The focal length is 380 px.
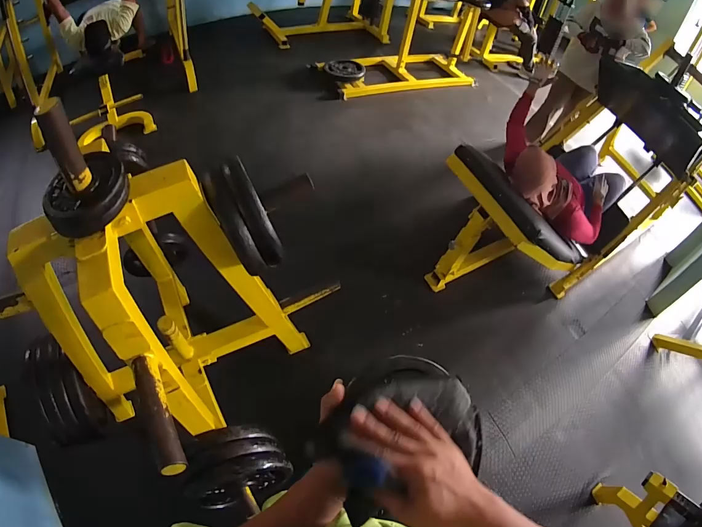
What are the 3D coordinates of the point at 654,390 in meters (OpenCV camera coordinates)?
(1.632, 0.703, 1.483)

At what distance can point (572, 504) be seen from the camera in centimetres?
117.7

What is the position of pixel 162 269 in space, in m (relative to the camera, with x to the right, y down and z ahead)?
(-0.596, 0.020, 1.096)

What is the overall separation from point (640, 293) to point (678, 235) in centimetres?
111.7

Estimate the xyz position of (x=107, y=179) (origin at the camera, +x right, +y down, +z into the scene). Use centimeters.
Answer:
(-38.0, -12.8, 49.0)

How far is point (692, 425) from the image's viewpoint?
137.4cm

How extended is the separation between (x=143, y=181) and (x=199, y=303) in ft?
3.676

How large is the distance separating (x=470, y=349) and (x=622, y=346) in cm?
98.4

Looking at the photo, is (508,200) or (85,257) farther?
(508,200)

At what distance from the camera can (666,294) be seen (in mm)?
1846

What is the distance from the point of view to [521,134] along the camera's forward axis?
1511mm

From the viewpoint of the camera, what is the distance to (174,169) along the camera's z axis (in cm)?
58.5

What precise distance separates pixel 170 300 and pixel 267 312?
36.0cm

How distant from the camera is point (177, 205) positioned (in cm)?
60.7

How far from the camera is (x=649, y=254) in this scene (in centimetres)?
203.3

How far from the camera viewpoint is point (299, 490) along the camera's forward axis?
14.00 inches

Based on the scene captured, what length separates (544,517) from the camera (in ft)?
3.852

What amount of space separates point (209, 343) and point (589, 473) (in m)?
1.633

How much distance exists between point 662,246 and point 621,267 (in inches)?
29.62
